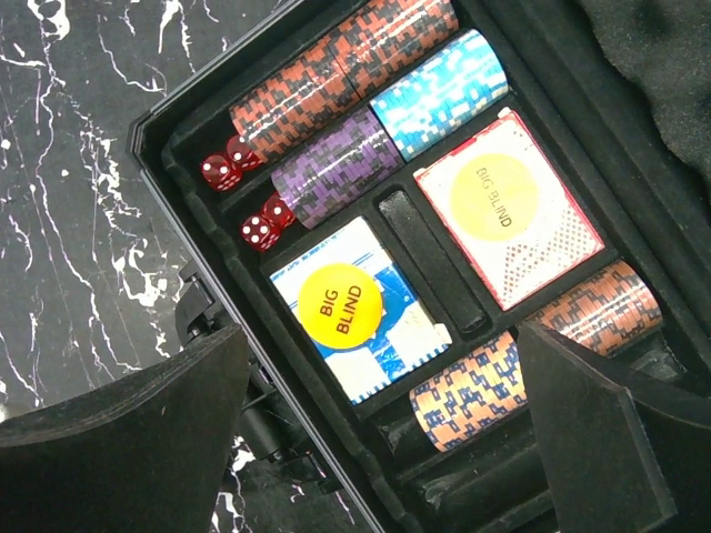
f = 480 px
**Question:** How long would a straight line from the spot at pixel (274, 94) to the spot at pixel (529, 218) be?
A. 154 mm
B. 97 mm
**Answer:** A

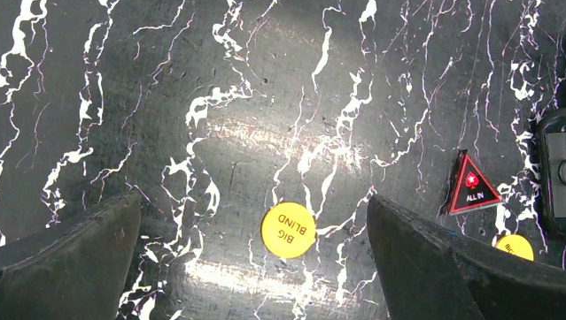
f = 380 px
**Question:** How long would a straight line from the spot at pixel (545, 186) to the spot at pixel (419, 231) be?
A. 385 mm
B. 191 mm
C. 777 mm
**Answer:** A

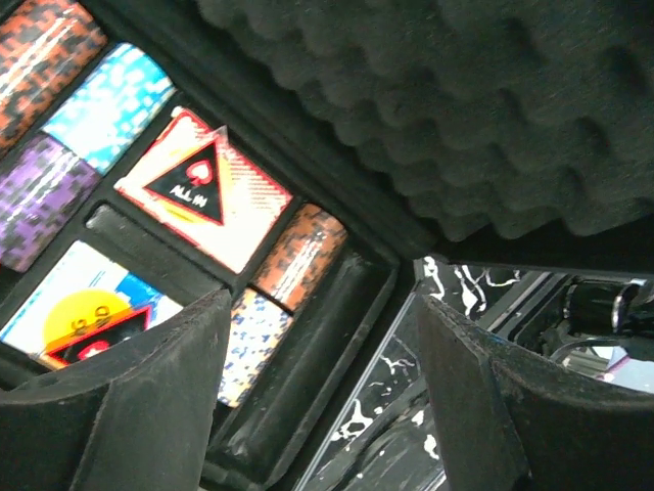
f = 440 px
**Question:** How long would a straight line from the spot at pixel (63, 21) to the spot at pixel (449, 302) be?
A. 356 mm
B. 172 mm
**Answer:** A

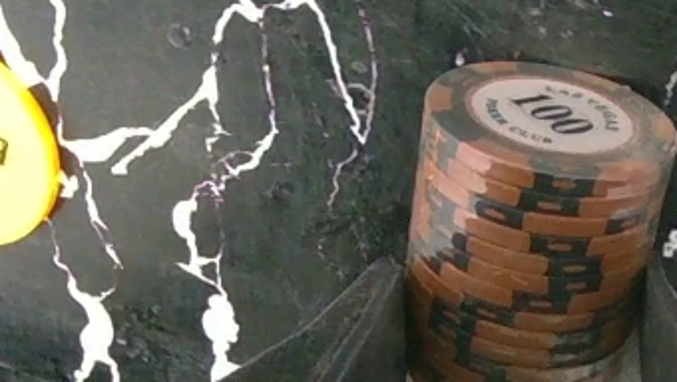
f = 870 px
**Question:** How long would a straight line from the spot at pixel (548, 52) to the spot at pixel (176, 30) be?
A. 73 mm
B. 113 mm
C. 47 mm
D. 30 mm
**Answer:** A

